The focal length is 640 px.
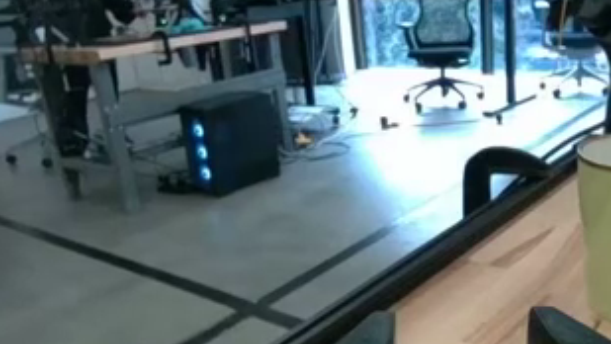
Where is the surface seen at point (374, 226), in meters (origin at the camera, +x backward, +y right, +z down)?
(-2.860, 0.316, 0.245)

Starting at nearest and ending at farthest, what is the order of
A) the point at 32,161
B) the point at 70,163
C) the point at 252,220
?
1. the point at 252,220
2. the point at 70,163
3. the point at 32,161

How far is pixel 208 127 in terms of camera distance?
3425 millimetres

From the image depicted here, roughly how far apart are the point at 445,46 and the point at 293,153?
1718 millimetres

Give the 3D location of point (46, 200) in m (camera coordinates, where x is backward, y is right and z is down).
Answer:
(-3.849, -1.438, 0.172)

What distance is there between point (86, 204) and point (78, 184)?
0.294m

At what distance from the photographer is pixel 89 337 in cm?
222.7

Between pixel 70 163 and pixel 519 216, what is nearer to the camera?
pixel 519 216

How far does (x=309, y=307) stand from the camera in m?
2.224

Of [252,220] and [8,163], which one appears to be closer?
[252,220]

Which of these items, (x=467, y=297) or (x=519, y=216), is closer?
(x=467, y=297)

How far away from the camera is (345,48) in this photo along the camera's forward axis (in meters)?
5.855

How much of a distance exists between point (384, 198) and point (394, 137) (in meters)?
1.173

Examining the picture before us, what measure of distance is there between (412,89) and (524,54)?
940mm

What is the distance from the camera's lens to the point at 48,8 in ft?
11.034

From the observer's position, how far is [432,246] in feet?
1.815

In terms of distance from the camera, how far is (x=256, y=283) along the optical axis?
2.453 m

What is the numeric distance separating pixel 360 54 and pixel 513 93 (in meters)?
1.684

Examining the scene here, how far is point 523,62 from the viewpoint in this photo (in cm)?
499.5

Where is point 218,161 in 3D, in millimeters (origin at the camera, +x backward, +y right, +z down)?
(-3485, -441, -51)

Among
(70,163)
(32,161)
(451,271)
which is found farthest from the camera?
(32,161)

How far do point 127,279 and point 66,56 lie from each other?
50.71 inches

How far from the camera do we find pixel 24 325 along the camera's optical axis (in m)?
2.380
